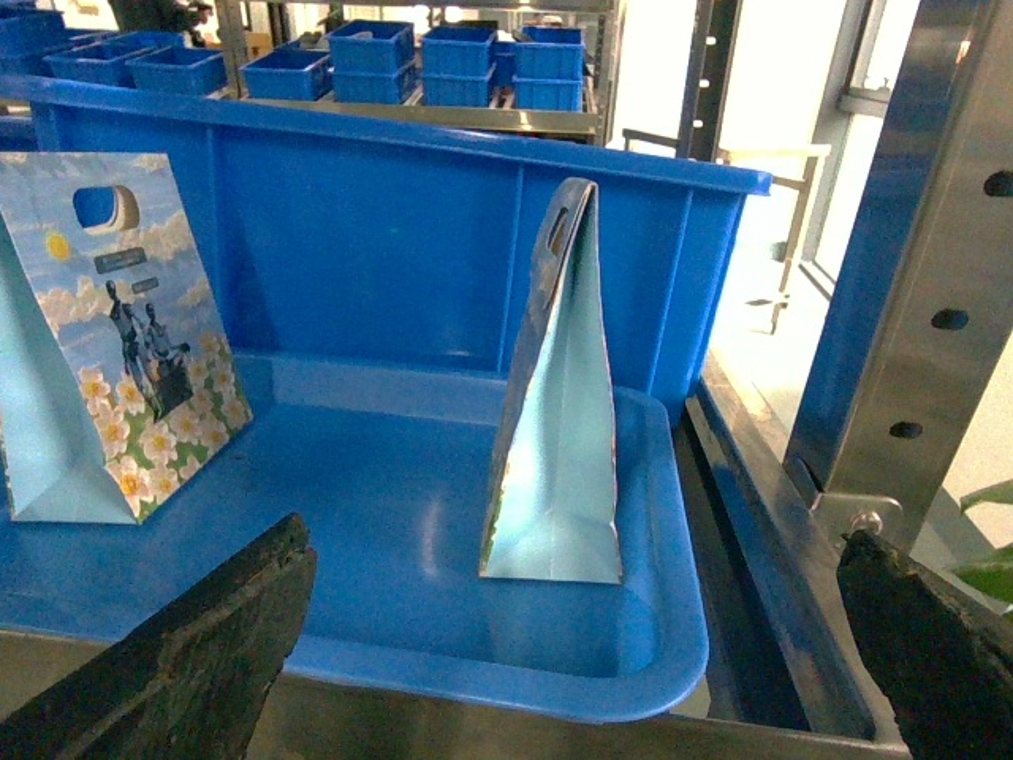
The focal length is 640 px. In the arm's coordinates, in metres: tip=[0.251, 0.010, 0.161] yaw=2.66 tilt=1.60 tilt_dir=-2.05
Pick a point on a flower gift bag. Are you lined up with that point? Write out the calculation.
Flower gift bag: pixel (121, 396)
Spot straight below the gripper: below the picture
Error right in the picture ~ -0.188 m
Error up in the picture ~ 0.167 m
Picture right, in the arm's axes = (cos(yaw), sin(yaw)) = (cos(2.66), sin(2.66)) = (-0.886, 0.463)
Picture up, in the arm's axes = (-sin(yaw), cos(yaw)) = (-0.463, -0.886)
Move = error right * picture right + error up * picture up = -0.188 * (-0.886, 0.463) + 0.167 * (-0.463, -0.886) = (0.089, -0.235) m
New position = tip + move = (0.251, 0.010) + (0.089, -0.235) = (0.340, -0.225) m
Length of the move = sqrt(0.089**2 + (-0.235)**2) = 0.251 m
Lined up (within 0.02 m)? 0.251 >= 0.02, so no
